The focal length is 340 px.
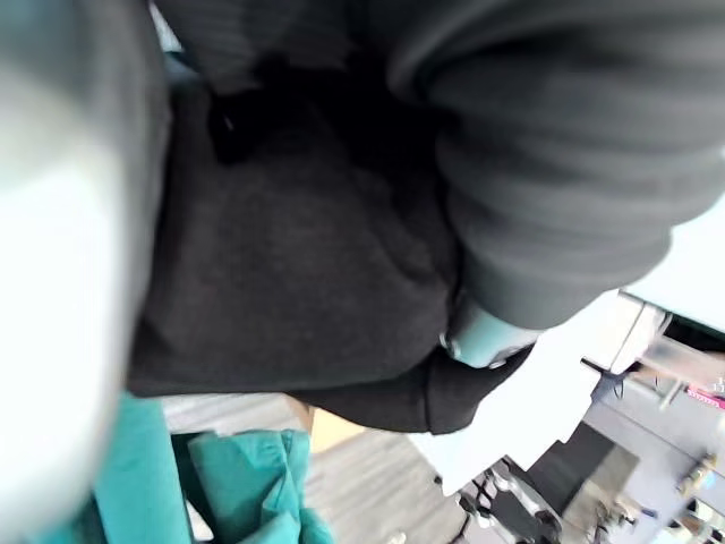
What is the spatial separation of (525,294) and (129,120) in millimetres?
100

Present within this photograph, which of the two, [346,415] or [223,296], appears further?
[346,415]

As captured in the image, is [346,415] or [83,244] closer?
[83,244]

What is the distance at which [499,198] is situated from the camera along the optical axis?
6.6 centimetres

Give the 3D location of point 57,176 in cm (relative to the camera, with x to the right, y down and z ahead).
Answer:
(-6.4, -2.2, 7.0)

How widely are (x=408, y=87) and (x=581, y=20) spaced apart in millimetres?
30

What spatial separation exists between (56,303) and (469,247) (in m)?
0.091

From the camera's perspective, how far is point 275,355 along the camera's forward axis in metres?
0.083

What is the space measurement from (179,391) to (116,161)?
0.064 meters

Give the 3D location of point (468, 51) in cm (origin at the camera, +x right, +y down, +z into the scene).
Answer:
(1.5, -3.7, 5.5)

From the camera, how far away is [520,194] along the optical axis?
0.063 metres

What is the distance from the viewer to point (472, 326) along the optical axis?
87 mm

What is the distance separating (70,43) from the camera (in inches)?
2.69

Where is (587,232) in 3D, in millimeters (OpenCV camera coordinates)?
(41, -9, 65)

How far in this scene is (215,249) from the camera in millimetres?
77

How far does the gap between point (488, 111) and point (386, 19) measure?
0.023 meters

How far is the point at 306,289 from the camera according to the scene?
7.7cm

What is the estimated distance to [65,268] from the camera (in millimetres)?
75

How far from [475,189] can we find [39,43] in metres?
0.089

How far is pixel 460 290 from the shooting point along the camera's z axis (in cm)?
8.3
